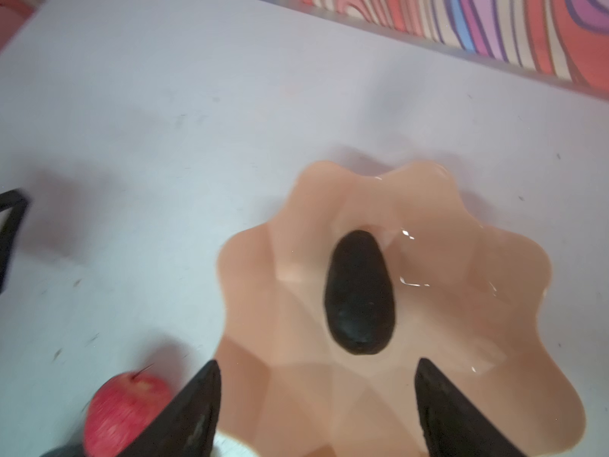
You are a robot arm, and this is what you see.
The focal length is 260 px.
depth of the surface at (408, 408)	8.1in
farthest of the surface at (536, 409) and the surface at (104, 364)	The surface at (104, 364)
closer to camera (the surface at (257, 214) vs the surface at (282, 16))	The surface at (257, 214)
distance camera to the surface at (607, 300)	8.5in
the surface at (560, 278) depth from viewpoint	8.9in
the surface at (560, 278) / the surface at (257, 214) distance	11.8in
